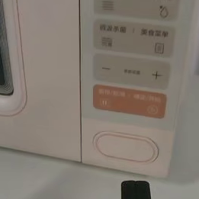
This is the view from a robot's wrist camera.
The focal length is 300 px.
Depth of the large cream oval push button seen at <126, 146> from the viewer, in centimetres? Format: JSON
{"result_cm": 26.3}

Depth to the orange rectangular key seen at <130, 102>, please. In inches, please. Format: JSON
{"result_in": 9.5}

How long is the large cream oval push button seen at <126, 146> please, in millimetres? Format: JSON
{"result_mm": 57}

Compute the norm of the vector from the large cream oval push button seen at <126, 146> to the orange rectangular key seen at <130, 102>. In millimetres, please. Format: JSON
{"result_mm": 45}

